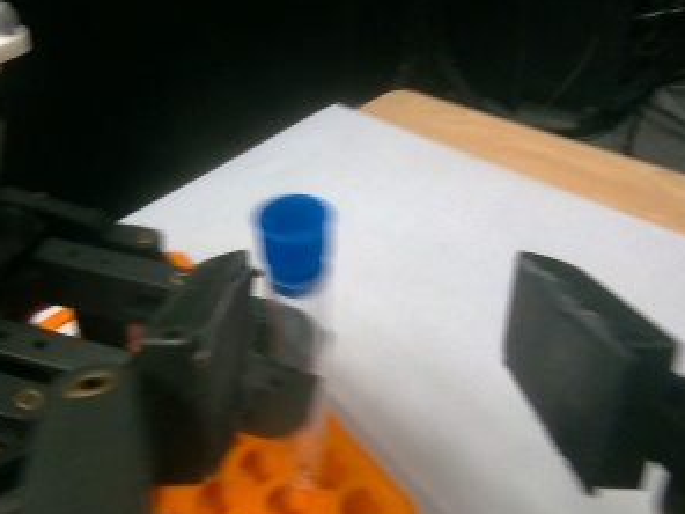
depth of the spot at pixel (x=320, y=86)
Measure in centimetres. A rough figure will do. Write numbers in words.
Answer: one hundred twenty-seven centimetres
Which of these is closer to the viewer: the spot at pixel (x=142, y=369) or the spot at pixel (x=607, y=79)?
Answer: the spot at pixel (x=142, y=369)
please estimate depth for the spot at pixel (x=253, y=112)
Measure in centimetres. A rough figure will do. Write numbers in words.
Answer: one hundred eleven centimetres
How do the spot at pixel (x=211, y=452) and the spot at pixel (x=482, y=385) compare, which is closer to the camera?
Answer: the spot at pixel (x=211, y=452)
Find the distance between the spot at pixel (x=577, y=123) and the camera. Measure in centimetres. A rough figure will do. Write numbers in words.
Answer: one hundred fifty-four centimetres
